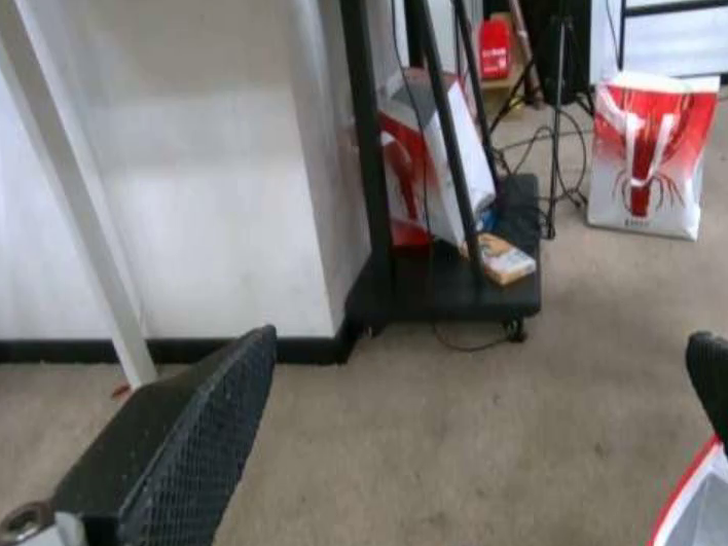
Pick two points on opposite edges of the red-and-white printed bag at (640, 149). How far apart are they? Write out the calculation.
Real size ~ 27.1 cm
Opposite edges: (591, 142), (703, 158)
Apparent size = sqrt((703 - 591)**2 + (158 - 142)**2) = 113 px
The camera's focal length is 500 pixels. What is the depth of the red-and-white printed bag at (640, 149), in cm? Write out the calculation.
Depth = focal length * real size / apparent size = 500 * 27.1 / 113 = 119.9 cm
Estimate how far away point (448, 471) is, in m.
0.79
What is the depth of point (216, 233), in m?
0.97
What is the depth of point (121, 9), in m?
0.84
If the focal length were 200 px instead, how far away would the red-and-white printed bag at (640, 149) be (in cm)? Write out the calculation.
Depth = focal length * real size / apparent size = 200 * 27.1 / 113 = 48.0 cm
